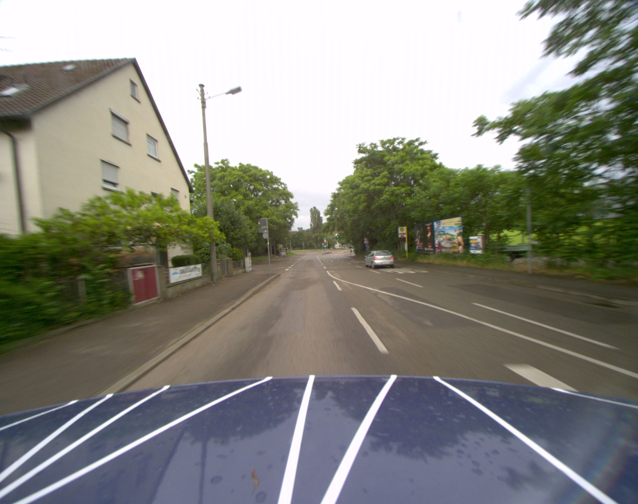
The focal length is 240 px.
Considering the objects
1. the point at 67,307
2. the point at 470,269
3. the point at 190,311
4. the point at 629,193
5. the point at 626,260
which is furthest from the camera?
the point at 470,269

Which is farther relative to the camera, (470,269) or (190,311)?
(470,269)

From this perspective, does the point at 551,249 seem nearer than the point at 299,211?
Yes

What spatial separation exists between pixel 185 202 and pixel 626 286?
2161 cm

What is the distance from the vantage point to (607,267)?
868 cm

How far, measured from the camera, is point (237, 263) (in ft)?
56.2

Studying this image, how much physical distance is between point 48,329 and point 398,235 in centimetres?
2553

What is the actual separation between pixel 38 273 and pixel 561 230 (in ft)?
50.6

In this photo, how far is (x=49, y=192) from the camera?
8115 mm

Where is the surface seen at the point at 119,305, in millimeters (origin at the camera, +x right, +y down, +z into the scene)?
(-5479, 1456, 6476)

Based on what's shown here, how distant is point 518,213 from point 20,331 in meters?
18.3

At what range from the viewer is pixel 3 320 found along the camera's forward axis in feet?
13.2

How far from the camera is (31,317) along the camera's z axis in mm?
4384

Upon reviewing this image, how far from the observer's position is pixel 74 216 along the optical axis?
8.46m

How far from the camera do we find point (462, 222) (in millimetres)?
15325

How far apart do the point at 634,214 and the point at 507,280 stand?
4086mm

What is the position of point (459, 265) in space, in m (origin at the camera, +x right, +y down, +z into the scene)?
(9.00, 0.87, 15.74)

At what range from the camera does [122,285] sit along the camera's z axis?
6.70 m

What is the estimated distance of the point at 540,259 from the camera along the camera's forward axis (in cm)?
997

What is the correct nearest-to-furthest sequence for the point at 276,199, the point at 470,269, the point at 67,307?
the point at 67,307 → the point at 470,269 → the point at 276,199

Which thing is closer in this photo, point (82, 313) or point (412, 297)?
point (82, 313)

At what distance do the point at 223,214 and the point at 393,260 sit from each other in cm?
1293

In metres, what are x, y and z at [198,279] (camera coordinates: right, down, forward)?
(-5.58, 1.25, 11.01)
